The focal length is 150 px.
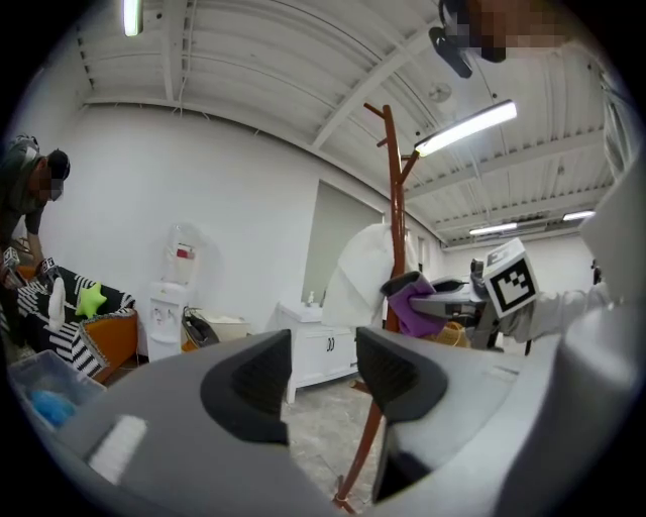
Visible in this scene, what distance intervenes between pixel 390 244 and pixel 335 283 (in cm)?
15.7

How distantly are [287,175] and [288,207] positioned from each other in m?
0.416

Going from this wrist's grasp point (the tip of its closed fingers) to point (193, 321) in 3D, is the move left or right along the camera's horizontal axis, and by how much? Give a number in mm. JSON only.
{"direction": "left", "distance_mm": 767}

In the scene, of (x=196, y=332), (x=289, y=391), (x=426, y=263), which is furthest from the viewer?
(x=426, y=263)

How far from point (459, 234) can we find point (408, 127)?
3650 millimetres

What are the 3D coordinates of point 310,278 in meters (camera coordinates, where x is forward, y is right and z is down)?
(1.678, -0.171, 0.237)

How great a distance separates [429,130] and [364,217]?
1.493 meters

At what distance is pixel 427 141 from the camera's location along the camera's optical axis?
3.803 ft

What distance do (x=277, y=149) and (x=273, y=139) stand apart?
163 millimetres

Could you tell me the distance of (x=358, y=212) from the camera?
2.268 meters

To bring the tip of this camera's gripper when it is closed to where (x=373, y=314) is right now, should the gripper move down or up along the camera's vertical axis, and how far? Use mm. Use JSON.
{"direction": "down", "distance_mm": 62}

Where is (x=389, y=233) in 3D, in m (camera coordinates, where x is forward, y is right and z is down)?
(0.326, 0.143, -0.052)

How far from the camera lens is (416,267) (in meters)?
0.353

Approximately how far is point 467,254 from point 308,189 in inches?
179.27

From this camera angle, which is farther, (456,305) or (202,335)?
(202,335)

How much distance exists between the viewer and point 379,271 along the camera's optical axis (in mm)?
296

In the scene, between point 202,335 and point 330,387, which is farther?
point 330,387

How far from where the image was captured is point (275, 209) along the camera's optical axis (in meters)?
1.522

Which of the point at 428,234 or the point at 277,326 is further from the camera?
the point at 428,234

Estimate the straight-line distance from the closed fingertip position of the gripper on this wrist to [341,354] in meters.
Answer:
1.442

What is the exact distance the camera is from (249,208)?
1380 mm

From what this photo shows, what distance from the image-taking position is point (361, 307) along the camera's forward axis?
0.978 feet

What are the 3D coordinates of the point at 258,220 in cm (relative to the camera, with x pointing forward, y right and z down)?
(142.3, -66.6, -36.3)

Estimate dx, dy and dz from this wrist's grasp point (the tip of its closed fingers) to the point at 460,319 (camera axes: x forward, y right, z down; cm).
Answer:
(6.1, 19.1, 3.9)

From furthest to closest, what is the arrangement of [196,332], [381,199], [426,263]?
[426,263] → [381,199] → [196,332]

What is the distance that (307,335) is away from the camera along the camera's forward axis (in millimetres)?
1095

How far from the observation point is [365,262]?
31.8 cm
